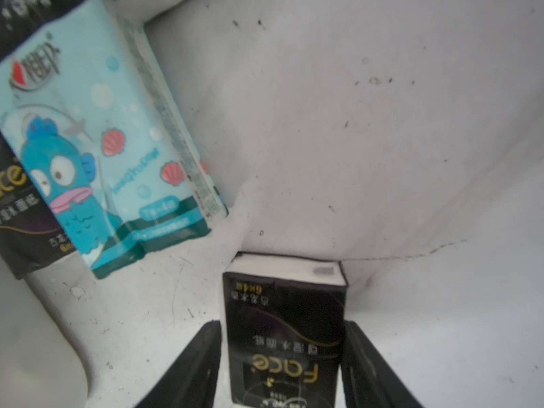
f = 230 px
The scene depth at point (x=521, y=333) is 9.3cm.
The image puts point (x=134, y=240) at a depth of 8.4cm.
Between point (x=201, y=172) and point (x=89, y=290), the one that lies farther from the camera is point (x=89, y=290).
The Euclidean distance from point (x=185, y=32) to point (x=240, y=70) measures 2.4cm.
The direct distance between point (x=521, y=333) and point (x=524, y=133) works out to 7.9cm.
